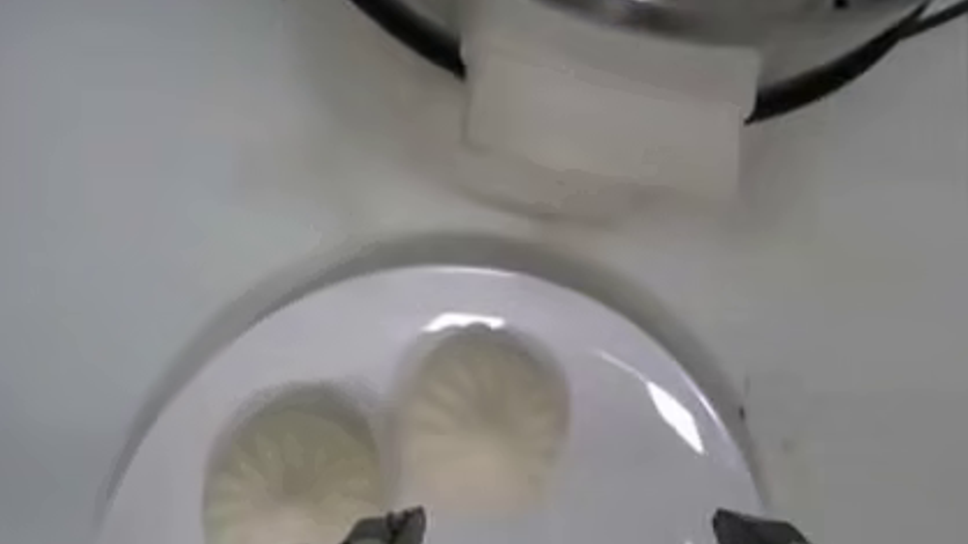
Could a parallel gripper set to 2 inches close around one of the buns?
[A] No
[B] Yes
[A] No
